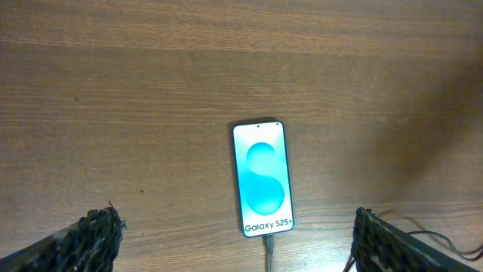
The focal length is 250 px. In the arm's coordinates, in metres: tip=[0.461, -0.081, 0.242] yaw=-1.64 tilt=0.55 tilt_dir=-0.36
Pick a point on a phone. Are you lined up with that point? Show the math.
Phone: pixel (259, 138)
Going straight down, the gripper lands at: (209, 172)
Gap right in the image ~ 0.069 m
Gap up in the image ~ 0.048 m
Image right, in the arm's axes = (cos(yaw), sin(yaw)) = (cos(-1.64), sin(-1.64)) = (-0.069, -0.998)
Image up, in the arm's axes = (-sin(yaw), cos(yaw)) = (0.998, -0.069)
Move = gap right * image right + gap up * image up = 0.069 * (-0.069, -0.998) + 0.048 * (0.998, -0.069) = (0.043, -0.072) m
New position = tip + move = (0.461, -0.081) + (0.043, -0.072) = (0.504, -0.153) m
Length of the move = sqrt(0.043**2 + (-0.072)**2) = 0.084 m
Lined up (within 0.02 m)? 0.084 >= 0.02, so no
